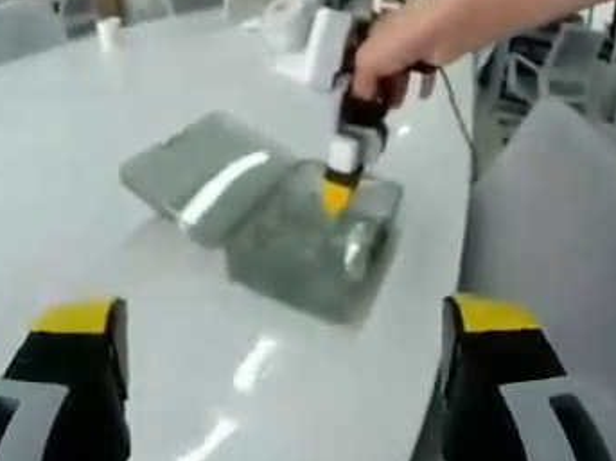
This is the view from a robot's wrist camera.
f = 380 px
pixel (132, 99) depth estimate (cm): 63
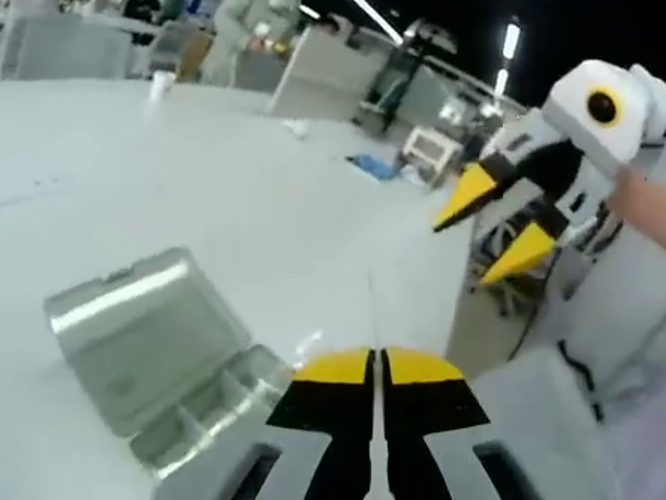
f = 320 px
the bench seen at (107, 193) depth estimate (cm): 40
